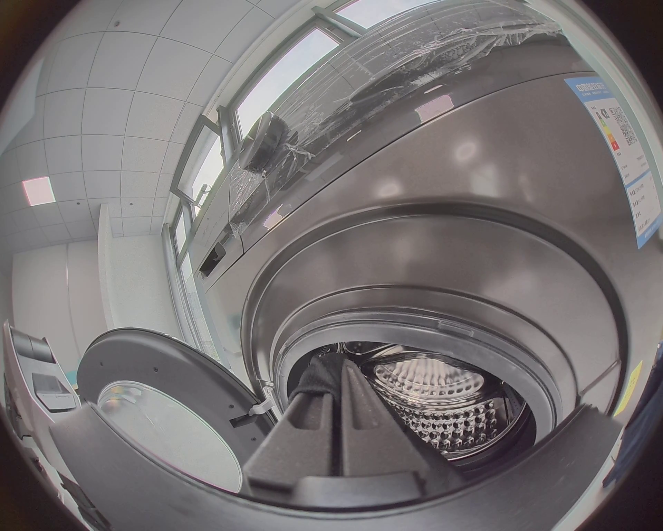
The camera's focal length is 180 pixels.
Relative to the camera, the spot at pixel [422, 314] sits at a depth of 10.3 centimetres.
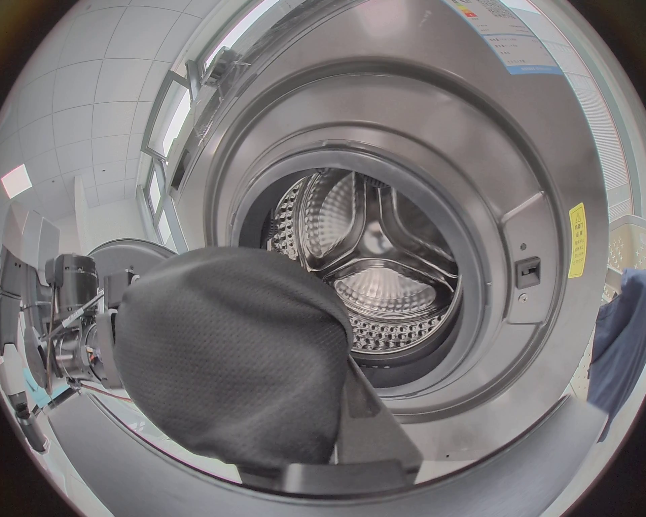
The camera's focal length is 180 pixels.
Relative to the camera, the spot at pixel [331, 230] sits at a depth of 48.4 centimetres.
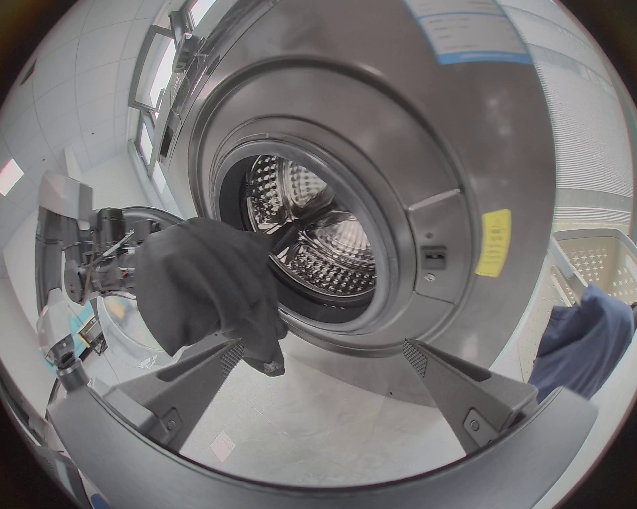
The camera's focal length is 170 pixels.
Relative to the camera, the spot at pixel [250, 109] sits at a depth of 13.6 centimetres.
